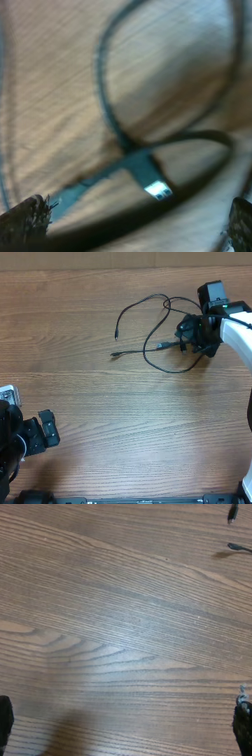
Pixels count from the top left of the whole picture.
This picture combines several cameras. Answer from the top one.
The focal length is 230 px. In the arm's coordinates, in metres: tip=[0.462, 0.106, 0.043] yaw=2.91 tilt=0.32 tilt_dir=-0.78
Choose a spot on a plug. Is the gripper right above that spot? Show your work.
Plug: at (154, 185)
Where the gripper would land: (163, 162)
Error right in the image ≈ -0.005 m
Error up in the image ≈ -0.015 m
Image right, in the arm's axes = (cos(yaw), sin(yaw)) = (cos(2.91), sin(2.91)) = (-0.973, 0.230)
Image up, in the arm's axes = (-sin(yaw), cos(yaw)) = (-0.230, -0.973)
Move = error right × image right + error up × image up = -0.005 × (-0.973, 0.230) + (-0.015) × (-0.230, -0.973) = (0.008, 0.013) m
Goal = tip + move = (0.462, 0.106) + (0.008, 0.013) = (0.470, 0.119) m
Distance to move = √(0.008² + 0.013²) = 0.015 m
Lined up (within 0.02 m)? 0.015 < 0.02, so yes
